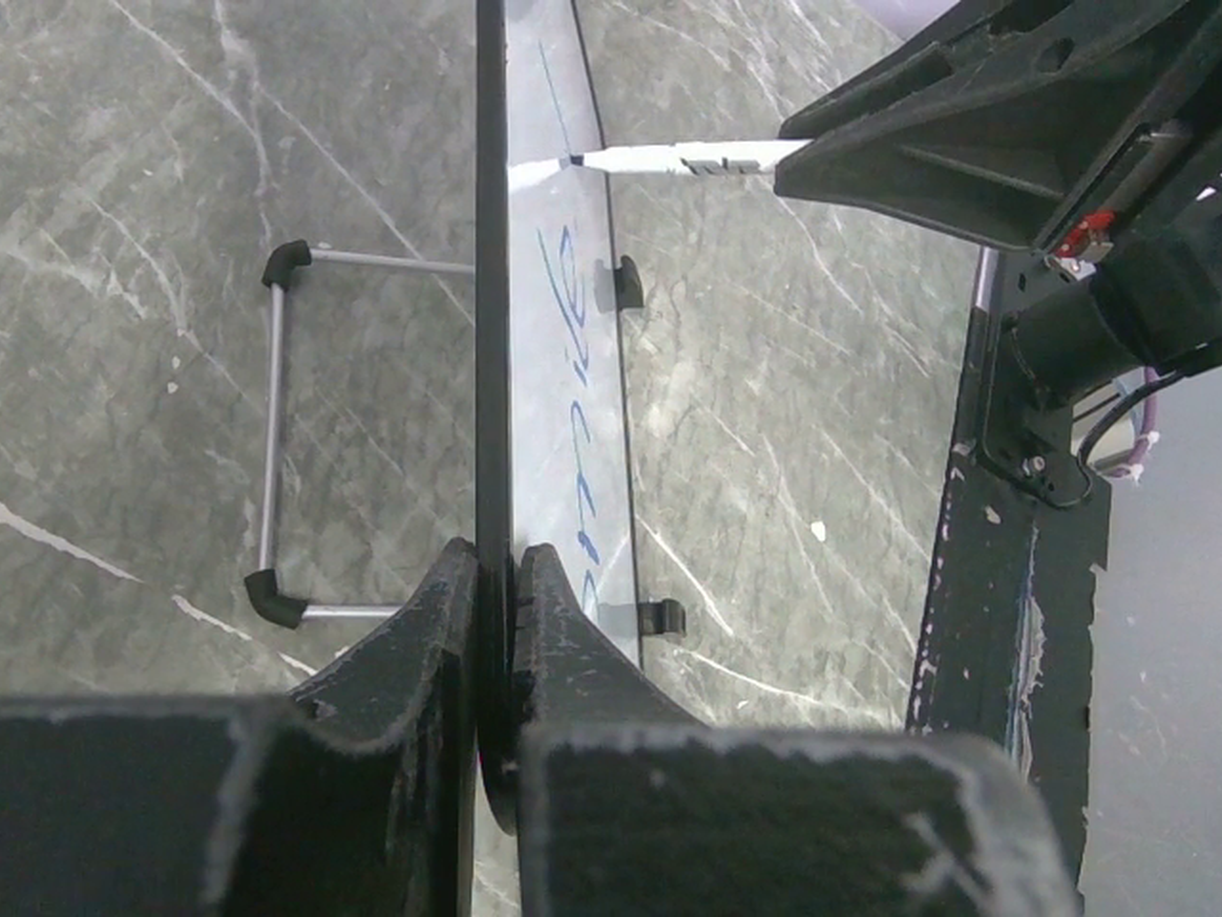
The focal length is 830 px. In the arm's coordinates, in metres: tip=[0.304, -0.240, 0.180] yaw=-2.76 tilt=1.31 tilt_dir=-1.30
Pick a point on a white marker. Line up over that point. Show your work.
White marker: pixel (737, 157)
Spot straight below the gripper: (341, 687)
Offset right in the picture ≈ 0.083 m
Offset up in the picture ≈ 0.148 m
Picture right, in the arm's axes = (cos(yaw), sin(yaw)) = (cos(-2.76), sin(-2.76)) = (-0.928, -0.372)
Picture up, in the arm's axes = (-sin(yaw), cos(yaw)) = (0.372, -0.928)
Move = offset right × picture right + offset up × picture up = 0.083 × (-0.928, -0.372) + 0.148 × (0.372, -0.928) = (-0.022, -0.168) m
Target = tip + move = (0.304, -0.240) + (-0.022, -0.168) = (0.282, -0.408) m
Length of the move = √((-0.022)² + (-0.168)²) = 0.169 m
Lined up to begin with (within 0.02 m)? 0.169 ≥ 0.02, so no
